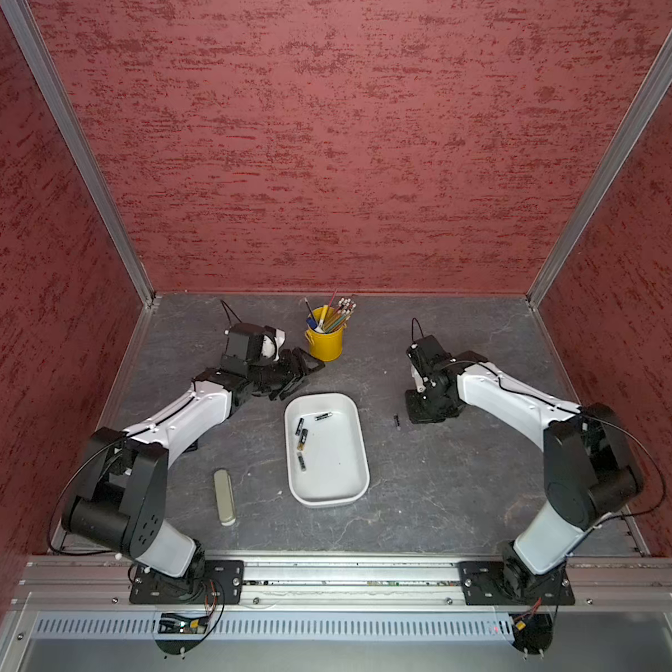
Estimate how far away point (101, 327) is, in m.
1.021
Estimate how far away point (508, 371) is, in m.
1.071
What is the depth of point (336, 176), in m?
0.966
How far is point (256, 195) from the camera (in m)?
1.010
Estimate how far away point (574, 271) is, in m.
1.098
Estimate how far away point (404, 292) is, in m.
1.280
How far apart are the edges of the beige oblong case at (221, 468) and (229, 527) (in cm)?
11.4
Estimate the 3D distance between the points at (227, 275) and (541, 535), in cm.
99.5
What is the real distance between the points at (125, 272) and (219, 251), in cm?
27.8
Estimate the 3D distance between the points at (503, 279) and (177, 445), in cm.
106.9
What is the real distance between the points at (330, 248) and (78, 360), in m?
0.686
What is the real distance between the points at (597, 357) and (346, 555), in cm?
76.1
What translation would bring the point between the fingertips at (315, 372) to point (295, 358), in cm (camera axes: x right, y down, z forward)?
-3.7, -3.6, -7.8
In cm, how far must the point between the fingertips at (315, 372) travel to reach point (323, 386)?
17.4
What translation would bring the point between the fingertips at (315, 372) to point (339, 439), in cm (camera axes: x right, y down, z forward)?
5.3, 15.9, 5.8
